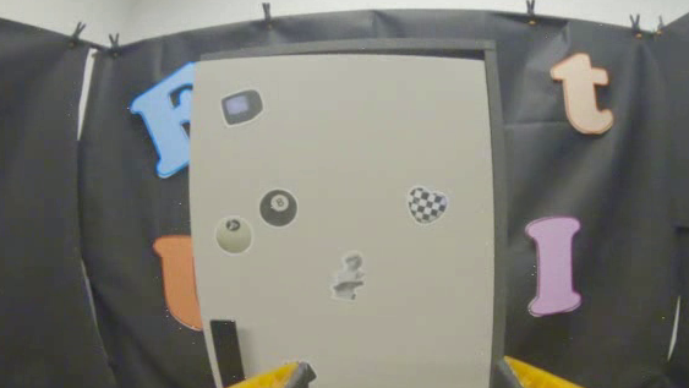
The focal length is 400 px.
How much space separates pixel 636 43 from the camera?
0.88m

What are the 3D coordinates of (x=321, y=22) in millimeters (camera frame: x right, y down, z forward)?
(-78, -556, 1020)

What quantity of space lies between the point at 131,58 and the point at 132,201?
0.52m

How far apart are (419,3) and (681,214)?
1051mm

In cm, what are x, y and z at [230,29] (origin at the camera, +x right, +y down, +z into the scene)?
(-34.7, -55.3, 103.5)

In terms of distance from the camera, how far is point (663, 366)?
0.81 metres

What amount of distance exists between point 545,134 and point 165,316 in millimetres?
1190

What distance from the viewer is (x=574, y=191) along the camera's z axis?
0.92 meters

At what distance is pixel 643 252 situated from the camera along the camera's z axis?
2.820ft

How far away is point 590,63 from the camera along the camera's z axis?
912 millimetres

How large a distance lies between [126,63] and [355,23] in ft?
2.38

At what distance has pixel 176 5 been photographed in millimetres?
1128

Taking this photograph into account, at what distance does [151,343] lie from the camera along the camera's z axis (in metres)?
0.99

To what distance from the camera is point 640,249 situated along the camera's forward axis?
2.829 feet

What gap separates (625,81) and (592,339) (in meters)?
0.87

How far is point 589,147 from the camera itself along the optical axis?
91.6cm

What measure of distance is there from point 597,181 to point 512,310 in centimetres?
46.2

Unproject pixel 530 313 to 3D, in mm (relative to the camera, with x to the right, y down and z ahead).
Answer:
(488, 365, 919)
